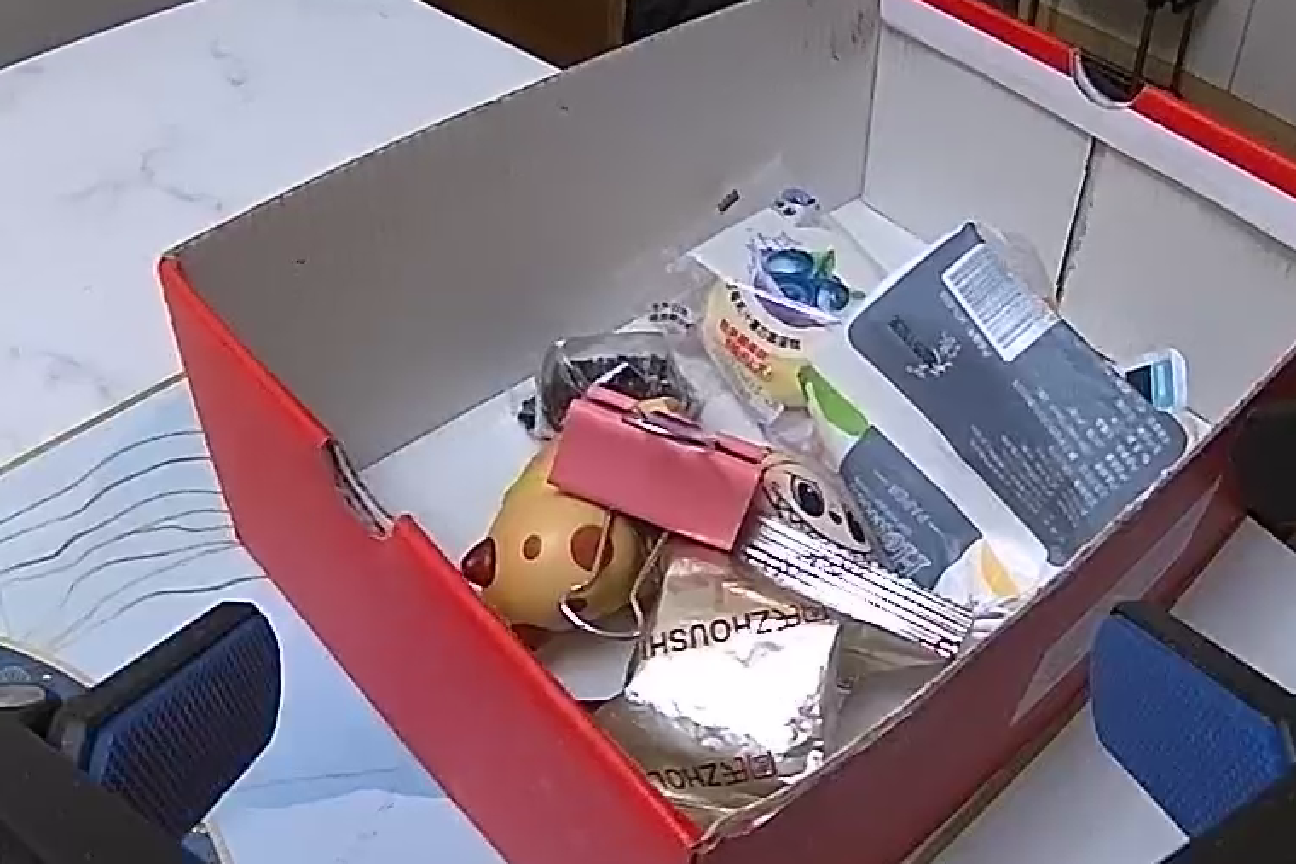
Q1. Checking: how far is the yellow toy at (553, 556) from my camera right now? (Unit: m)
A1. approximately 0.314 m

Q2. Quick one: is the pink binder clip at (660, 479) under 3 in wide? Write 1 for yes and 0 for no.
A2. 1

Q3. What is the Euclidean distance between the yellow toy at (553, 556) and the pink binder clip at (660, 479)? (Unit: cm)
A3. approximately 3.3 cm

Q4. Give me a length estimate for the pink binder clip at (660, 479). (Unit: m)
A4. approximately 0.051 m

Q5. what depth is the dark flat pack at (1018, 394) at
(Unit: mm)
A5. approximately 317 mm

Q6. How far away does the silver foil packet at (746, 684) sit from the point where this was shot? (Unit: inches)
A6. approximately 11.3 in

